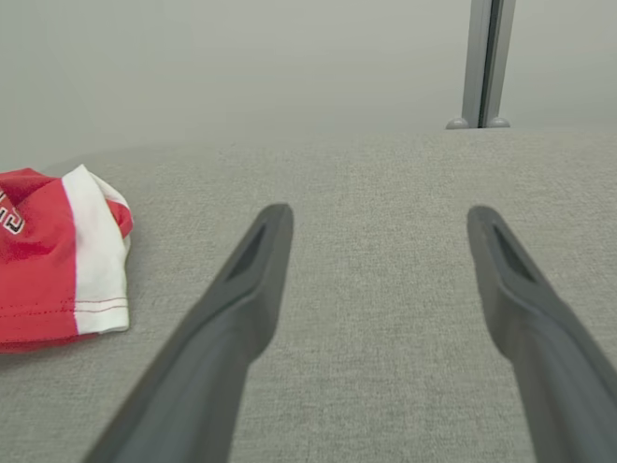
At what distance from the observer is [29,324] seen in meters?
0.26

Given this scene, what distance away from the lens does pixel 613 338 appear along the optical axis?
0.21 meters

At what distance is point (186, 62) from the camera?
740 millimetres

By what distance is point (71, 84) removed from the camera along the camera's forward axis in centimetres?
79.2

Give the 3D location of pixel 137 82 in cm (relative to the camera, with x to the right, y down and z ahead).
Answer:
(-27.3, -24.1, 77.5)

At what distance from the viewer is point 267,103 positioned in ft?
2.51

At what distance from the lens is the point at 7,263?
28.3 centimetres

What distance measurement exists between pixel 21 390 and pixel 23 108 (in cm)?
72.6

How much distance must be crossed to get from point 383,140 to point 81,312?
27.9cm

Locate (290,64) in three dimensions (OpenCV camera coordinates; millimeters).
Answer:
(-30, -262, 716)

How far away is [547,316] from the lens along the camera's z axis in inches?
2.77

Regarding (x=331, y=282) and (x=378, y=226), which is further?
(x=378, y=226)

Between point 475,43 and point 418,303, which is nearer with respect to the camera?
point 418,303

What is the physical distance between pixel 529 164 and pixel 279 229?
0.32 meters

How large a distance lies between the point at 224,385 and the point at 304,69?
0.70m

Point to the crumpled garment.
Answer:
[8,269]

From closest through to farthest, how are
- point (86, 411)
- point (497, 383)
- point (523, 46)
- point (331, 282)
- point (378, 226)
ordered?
point (497, 383) → point (86, 411) → point (331, 282) → point (378, 226) → point (523, 46)

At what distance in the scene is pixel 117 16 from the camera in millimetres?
712
